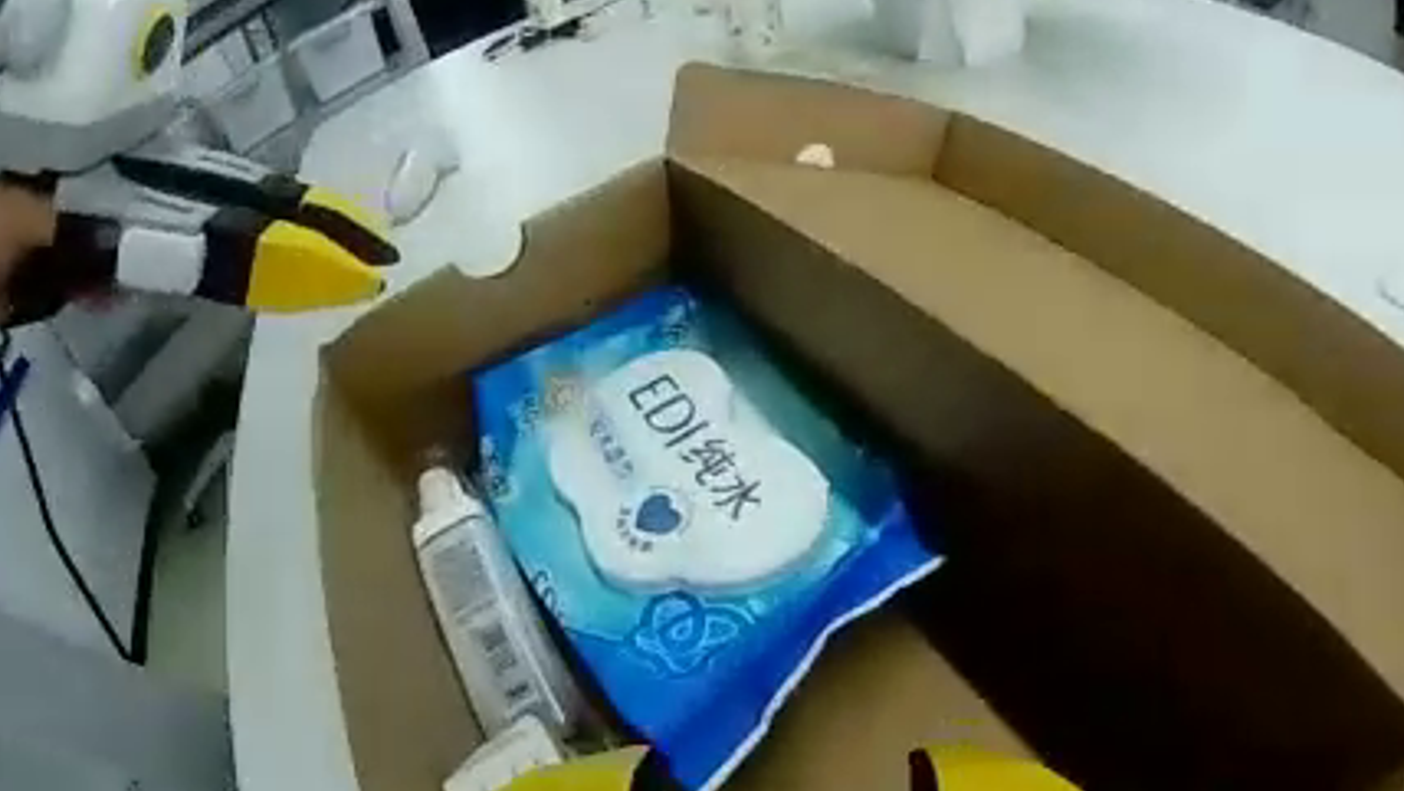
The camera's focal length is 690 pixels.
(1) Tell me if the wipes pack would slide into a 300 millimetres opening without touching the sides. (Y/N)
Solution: Y
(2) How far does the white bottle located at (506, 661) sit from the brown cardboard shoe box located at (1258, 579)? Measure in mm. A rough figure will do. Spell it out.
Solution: one hundred eighty-one millimetres
